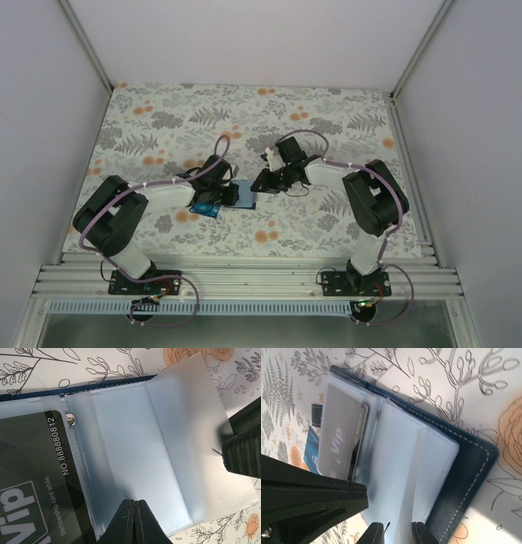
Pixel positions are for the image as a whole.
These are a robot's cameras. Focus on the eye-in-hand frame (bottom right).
What translation of the gripper, in its own frame, lands the fingertips on the open card holder at (472, 473)? (Unit: inches) Use a full sentence. From the current fingertip position, the open card holder at (472, 473) is reached by moving 1.4 in right, 1.0 in up and 0.5 in forward.
